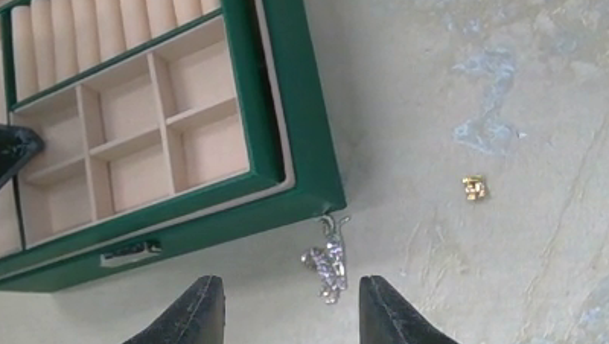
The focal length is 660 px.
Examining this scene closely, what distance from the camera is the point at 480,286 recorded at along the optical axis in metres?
0.336

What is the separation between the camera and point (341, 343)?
1.186 ft

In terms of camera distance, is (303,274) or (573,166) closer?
(573,166)

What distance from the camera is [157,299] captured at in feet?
1.369

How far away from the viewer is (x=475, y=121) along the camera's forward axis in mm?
355

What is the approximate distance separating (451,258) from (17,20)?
0.293m

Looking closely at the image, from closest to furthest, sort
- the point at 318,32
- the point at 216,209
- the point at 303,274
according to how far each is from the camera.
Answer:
the point at 216,209
the point at 303,274
the point at 318,32

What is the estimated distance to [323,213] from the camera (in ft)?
1.239

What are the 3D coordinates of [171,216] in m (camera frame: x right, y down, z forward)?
(-0.069, 0.024, 0.341)

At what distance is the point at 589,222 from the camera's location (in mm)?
322

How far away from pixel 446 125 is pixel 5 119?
0.267 metres

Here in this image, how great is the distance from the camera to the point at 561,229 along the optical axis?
12.85 inches

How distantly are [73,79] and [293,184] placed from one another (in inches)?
5.82

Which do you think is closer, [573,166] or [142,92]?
[573,166]

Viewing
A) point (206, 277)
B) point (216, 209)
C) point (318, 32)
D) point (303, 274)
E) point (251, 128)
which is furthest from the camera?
point (318, 32)

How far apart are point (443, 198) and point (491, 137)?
4.0 centimetres

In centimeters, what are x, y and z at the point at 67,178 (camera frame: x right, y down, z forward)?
(-14.1, 0.4, 39.2)

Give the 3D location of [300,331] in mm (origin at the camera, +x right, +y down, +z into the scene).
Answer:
(-2, 91, 373)

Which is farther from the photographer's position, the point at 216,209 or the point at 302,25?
the point at 302,25

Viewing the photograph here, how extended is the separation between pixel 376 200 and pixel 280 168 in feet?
0.223

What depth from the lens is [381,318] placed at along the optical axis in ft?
0.367

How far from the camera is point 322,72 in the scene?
0.399 m

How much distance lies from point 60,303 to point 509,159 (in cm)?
31.1
